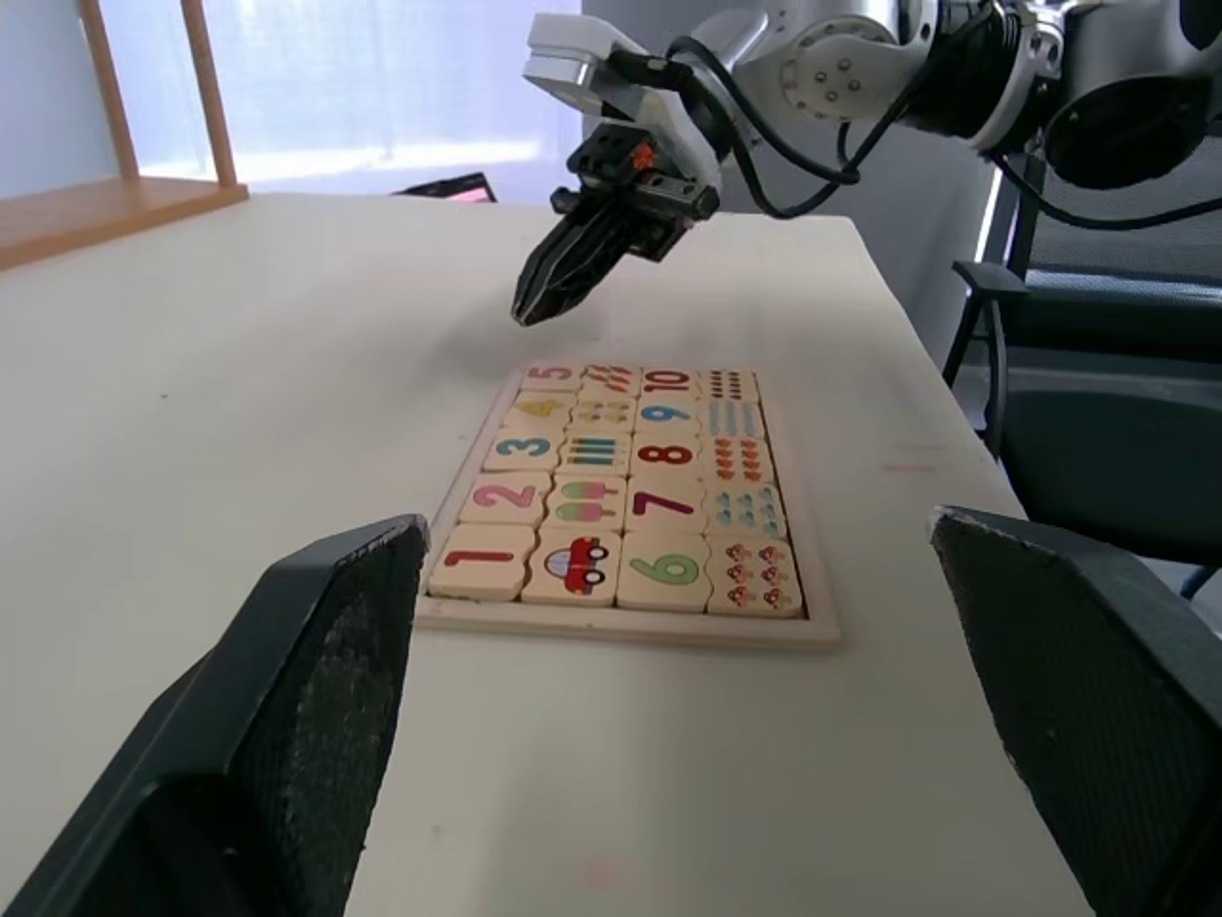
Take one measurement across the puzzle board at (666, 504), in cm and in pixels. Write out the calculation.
Actual span ≈ 12.9 cm
Edge pixels: (448, 495), (807, 510)
Apparent span = √((807 - 448)² + (510 - 495)²) = 359 px
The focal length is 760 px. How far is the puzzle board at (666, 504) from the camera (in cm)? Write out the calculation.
Distance from the camera = focal length × actual span / apparent span = 760 × 12.9 / 359 = 27.3 cm
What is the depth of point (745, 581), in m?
0.231
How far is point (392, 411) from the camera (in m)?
0.338
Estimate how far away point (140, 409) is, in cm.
33.4
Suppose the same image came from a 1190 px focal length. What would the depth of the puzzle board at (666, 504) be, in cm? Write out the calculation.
Distance from the camera = focal length × actual span / apparent span = 1190 × 12.9 / 359 = 42.8 cm
